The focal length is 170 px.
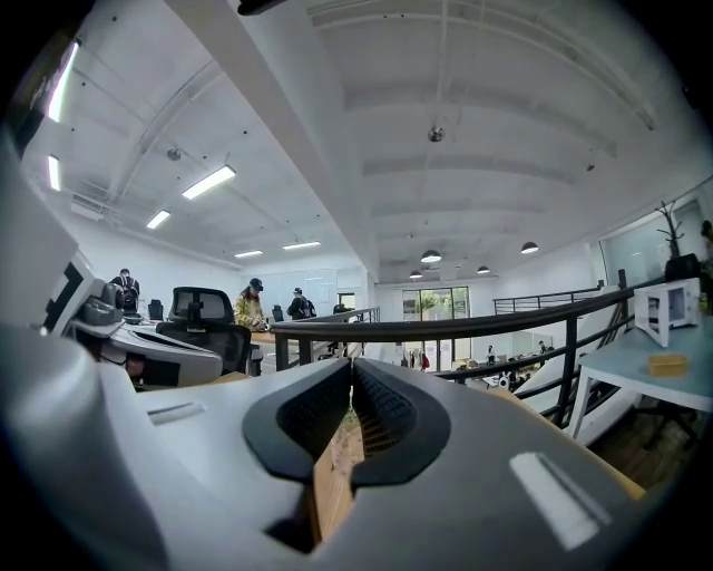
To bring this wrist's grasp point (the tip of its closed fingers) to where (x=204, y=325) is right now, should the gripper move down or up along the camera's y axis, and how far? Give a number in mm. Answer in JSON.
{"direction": "down", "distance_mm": 158}

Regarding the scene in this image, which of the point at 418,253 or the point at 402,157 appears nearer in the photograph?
the point at 402,157

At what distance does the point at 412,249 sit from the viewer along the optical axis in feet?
20.607

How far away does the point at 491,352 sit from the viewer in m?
5.441

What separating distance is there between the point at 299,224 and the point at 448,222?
4695 millimetres

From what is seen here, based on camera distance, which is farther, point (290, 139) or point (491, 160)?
point (491, 160)

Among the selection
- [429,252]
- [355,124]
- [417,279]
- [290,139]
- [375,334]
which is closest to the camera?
[375,334]

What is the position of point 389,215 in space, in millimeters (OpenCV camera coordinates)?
(911, -1850, 4523)

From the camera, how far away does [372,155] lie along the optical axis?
2.661 meters

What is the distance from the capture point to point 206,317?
25.44 inches

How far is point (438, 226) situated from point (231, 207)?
616.4cm

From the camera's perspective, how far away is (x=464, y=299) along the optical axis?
6.029m

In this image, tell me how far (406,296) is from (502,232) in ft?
14.655

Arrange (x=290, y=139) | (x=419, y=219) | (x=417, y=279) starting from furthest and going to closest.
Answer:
(x=417, y=279)
(x=419, y=219)
(x=290, y=139)

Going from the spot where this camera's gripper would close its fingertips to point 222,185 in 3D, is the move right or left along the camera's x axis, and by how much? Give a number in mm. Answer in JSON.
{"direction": "left", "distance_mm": 3006}

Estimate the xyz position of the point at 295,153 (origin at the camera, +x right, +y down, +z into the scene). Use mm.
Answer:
(-455, -952, 1035)

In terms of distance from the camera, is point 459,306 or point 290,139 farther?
point 459,306

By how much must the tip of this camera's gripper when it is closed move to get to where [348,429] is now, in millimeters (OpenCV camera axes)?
(-17, 349, 262)

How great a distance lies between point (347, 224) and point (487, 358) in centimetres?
729.7

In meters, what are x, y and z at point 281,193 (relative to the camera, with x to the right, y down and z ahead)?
(-1.802, -2.092, 3.548)

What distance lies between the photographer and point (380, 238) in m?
5.696

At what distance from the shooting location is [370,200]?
155.29 inches

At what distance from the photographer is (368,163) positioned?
2843 millimetres

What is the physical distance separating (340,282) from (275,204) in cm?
301.2

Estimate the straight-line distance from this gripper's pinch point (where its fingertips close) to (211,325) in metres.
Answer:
0.911

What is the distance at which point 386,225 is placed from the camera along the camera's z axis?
197.46 inches

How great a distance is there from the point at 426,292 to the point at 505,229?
382.3cm
